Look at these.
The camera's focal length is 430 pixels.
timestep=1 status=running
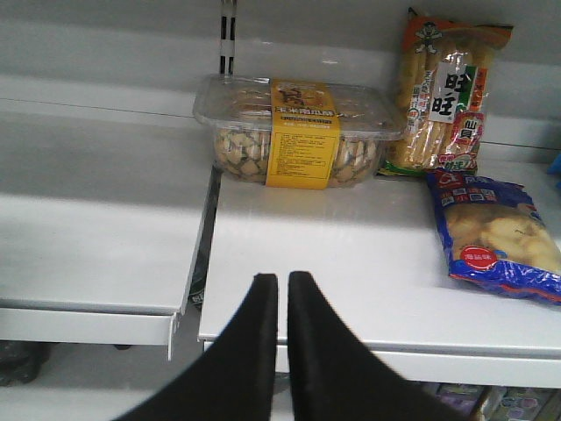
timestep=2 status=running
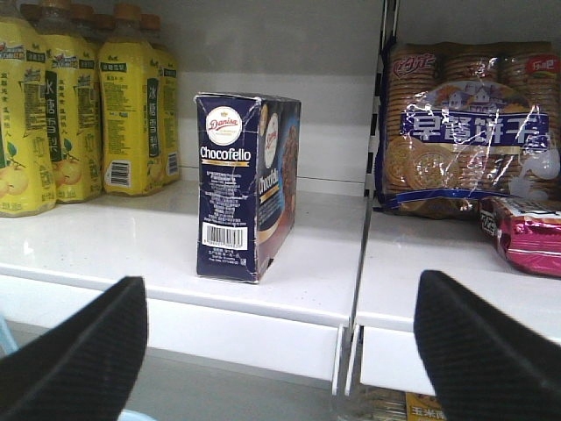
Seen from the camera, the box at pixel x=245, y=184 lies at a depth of eleven inches.
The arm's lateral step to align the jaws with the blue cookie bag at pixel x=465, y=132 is eight inches to the right.
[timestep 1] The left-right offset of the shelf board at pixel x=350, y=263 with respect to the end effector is three inches to the right.
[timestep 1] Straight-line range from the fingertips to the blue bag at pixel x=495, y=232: fifteen inches.
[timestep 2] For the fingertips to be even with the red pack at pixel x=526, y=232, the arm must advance seven inches.
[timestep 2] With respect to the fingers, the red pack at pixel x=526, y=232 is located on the right.
